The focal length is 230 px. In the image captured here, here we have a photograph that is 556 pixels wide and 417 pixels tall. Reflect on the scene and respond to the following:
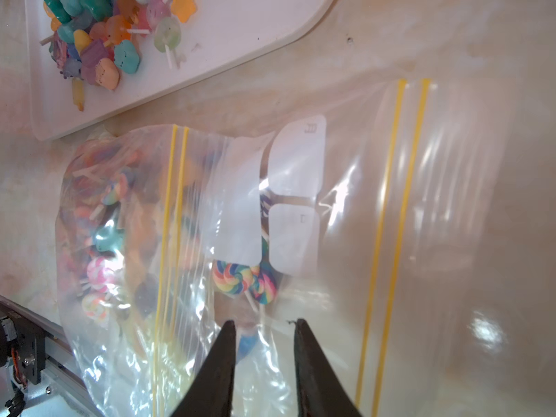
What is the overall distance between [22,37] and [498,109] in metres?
0.540

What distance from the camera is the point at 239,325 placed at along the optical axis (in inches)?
5.21

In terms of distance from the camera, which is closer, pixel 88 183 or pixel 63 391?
pixel 88 183

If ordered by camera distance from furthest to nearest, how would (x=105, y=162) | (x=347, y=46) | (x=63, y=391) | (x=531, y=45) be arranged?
(x=63, y=391) > (x=105, y=162) > (x=347, y=46) > (x=531, y=45)

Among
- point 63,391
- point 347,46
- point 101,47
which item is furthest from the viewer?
point 63,391

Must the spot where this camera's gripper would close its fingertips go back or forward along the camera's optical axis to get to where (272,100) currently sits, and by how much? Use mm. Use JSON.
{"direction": "forward", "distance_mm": 47}

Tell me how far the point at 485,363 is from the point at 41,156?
46.5 centimetres

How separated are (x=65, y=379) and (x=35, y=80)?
0.359 m

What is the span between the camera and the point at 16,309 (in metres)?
0.337

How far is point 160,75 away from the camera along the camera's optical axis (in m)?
0.184

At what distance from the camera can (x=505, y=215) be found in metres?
0.104

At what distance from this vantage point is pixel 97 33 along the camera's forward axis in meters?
0.195

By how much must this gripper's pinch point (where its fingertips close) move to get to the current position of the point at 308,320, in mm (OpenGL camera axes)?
(22, -7, -30)

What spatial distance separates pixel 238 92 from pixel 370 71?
81mm

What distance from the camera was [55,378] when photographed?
291mm

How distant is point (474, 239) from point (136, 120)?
0.827 feet

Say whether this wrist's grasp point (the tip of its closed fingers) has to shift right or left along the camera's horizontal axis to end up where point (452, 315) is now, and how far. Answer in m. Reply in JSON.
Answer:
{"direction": "right", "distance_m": 0.085}

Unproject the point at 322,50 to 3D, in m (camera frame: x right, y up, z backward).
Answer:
(0.024, 0.082, -0.130)

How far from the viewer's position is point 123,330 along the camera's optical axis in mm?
146

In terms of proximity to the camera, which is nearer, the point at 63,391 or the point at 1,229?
the point at 63,391

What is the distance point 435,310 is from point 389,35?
4.90 inches

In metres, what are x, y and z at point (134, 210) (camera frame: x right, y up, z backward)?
(-0.087, -0.001, -0.136)

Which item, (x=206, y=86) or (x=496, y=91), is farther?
(x=206, y=86)

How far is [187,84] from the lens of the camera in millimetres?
172

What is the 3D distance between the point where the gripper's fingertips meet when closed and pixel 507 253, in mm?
106

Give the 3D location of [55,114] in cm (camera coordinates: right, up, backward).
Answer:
(-27.6, 10.9, -26.6)

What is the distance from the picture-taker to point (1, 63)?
34.1 cm
